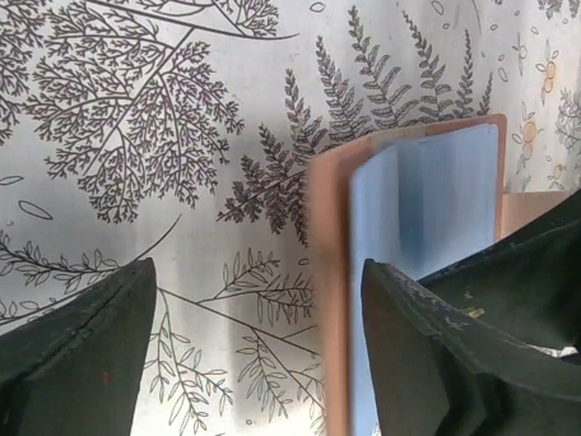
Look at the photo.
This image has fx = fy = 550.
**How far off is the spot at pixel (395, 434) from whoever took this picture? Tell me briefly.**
Around 4.6 in.

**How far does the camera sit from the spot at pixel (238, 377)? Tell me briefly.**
Approximately 7.4 in.

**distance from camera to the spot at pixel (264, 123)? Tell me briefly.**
It's 7.0 in away.

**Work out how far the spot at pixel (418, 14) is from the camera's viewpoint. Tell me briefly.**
That's 8.6 in.

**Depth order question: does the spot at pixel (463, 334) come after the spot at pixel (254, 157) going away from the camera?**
No.

